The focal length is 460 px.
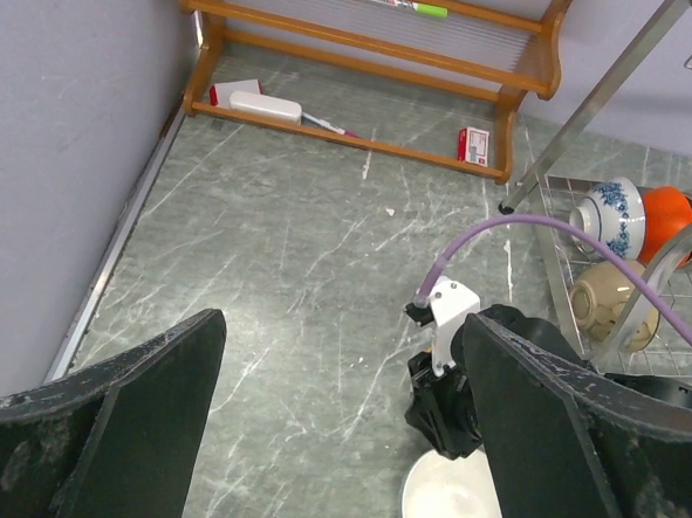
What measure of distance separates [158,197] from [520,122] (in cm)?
60.3

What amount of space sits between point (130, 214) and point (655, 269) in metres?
0.587

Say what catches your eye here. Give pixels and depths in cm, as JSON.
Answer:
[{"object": "tan bowl", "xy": [605, 302], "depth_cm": 50.9}]

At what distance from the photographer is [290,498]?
1.536ft

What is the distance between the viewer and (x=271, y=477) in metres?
0.474

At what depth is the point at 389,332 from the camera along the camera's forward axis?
0.572 m

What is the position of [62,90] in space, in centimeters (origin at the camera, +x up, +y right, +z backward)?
(15.8, -26.6, -42.7)

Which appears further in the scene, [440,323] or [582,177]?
[582,177]

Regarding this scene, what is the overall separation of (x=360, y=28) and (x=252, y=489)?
2.079ft

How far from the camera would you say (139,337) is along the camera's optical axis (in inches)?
20.44

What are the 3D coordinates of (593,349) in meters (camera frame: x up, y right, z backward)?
(-0.108, 0.297, -0.545)

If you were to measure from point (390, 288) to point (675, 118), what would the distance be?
598mm

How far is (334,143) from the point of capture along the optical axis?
2.299ft

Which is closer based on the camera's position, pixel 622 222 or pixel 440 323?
pixel 440 323

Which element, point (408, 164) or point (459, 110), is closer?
point (408, 164)

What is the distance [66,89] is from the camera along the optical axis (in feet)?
1.420

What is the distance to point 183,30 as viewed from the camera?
0.668 m

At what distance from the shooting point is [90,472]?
0.076 metres
